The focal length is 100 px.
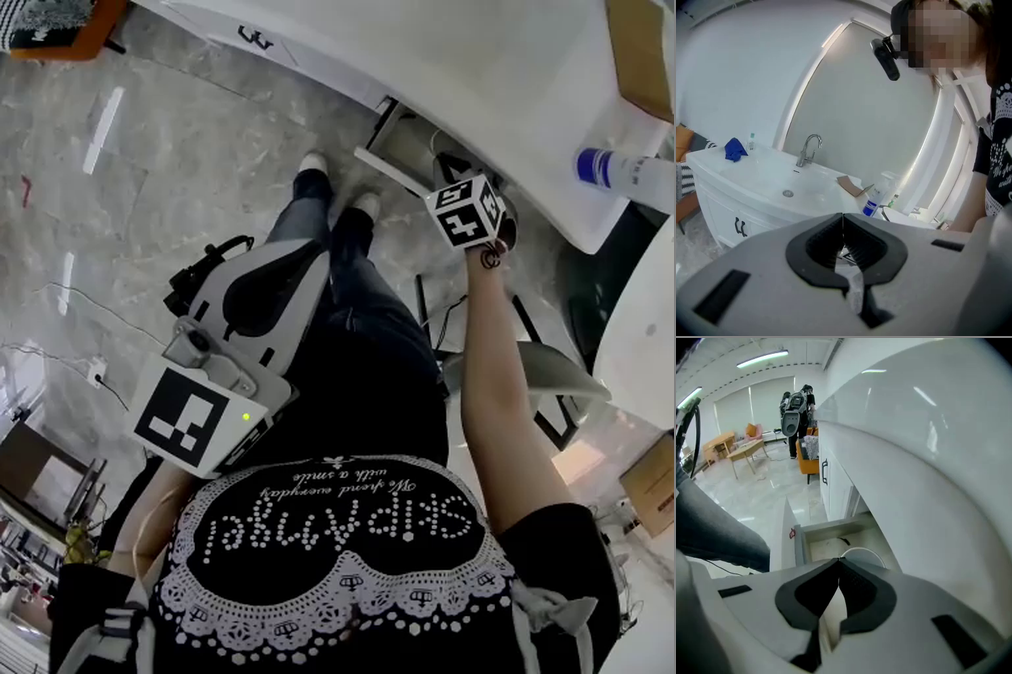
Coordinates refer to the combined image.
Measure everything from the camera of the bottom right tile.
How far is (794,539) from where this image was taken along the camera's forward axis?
0.518ft

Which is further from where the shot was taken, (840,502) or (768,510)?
(768,510)

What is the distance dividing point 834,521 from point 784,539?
122 mm

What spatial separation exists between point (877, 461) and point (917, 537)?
86 millimetres

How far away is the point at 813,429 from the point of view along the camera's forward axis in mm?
1961

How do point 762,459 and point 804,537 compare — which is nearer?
point 804,537

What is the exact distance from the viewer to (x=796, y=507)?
97.0 cm

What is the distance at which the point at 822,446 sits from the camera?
0.493 metres

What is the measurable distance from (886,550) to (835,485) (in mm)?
255

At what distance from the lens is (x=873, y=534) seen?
264 mm

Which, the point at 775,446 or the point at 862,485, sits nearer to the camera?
the point at 862,485

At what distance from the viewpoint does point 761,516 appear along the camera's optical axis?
2.756 feet

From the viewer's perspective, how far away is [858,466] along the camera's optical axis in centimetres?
15.2

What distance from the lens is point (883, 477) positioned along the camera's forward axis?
0.329ft

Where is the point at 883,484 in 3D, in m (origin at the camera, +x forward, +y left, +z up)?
(0.102, -0.043, 0.023)

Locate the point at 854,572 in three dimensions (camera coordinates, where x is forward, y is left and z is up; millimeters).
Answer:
(75, -9, -58)

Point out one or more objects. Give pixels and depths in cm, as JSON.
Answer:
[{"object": "open drawer", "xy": [826, 534], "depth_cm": 22.7}]

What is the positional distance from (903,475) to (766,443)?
467.6 centimetres
